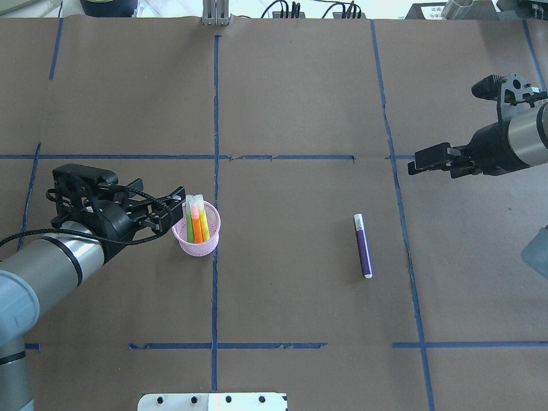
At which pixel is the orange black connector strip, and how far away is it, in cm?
(282, 14), 113.2 cm
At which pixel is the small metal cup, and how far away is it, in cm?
(454, 9), 107.3 cm
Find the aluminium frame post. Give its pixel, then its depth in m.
(214, 12), 0.992 m
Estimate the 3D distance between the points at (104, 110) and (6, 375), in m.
0.631
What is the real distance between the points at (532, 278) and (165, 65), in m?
0.933
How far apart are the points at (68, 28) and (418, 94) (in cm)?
88.8
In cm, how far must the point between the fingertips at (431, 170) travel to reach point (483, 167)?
12.6
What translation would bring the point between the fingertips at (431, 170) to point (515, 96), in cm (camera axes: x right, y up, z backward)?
4.3, 9.0, 14.6
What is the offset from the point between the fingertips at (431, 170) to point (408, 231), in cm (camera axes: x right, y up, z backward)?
2.3, -11.7, -13.6
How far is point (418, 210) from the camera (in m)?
0.858
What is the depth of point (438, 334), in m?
0.766
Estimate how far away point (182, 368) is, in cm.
73.9
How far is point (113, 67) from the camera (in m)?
0.981
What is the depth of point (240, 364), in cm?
74.3
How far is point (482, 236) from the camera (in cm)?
83.7
